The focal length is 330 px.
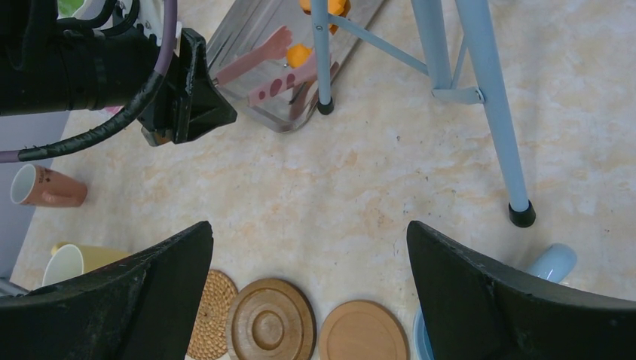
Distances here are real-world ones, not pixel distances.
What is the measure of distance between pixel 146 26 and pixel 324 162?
224mm

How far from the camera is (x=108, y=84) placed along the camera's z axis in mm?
241

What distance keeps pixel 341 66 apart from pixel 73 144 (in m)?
0.312

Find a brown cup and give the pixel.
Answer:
[48, 187]

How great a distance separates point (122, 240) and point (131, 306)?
518 mm

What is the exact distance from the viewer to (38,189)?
0.522 meters

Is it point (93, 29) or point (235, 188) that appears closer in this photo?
point (93, 29)

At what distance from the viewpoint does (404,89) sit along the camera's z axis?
376 mm

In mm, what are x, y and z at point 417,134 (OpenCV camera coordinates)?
(109, -49, 354)

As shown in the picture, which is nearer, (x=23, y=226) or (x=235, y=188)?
(x=235, y=188)

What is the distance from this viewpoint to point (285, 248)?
0.387 metres

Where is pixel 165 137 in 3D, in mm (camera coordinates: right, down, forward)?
(-138, -38, 294)

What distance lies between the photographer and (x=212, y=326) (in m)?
0.395

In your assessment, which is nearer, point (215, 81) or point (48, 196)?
point (215, 81)

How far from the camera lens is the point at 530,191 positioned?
294 millimetres

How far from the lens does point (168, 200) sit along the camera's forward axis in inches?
19.57

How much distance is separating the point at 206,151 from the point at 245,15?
0.235 metres

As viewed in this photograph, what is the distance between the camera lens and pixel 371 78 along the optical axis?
0.399 meters
